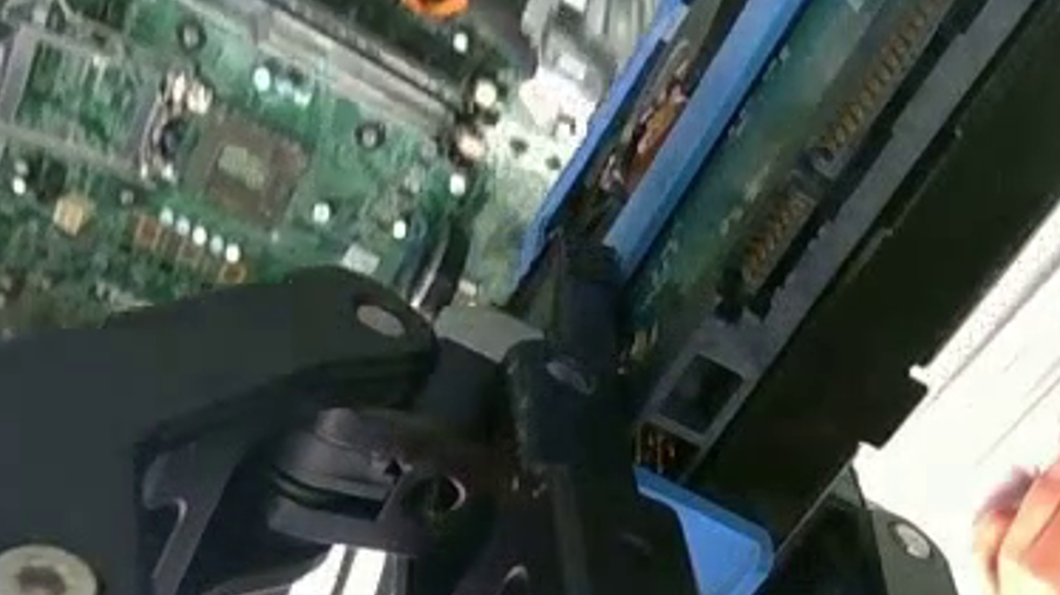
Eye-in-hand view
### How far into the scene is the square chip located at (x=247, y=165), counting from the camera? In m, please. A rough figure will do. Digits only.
0.45

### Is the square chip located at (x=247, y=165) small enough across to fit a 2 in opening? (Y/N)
Y.

